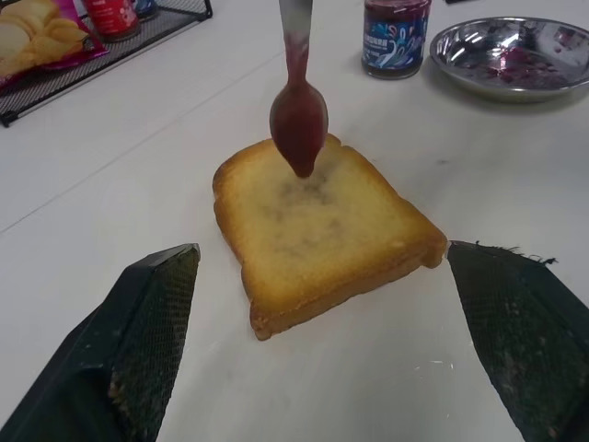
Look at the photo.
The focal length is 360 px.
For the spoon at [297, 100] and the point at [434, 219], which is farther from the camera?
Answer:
the point at [434, 219]
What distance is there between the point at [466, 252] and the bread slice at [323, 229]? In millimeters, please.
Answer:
111 millimeters
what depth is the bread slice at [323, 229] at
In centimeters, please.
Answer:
20.2 centimeters
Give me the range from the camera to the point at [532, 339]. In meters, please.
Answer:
0.067 meters
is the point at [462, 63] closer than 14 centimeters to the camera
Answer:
no
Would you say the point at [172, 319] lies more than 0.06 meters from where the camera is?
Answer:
yes
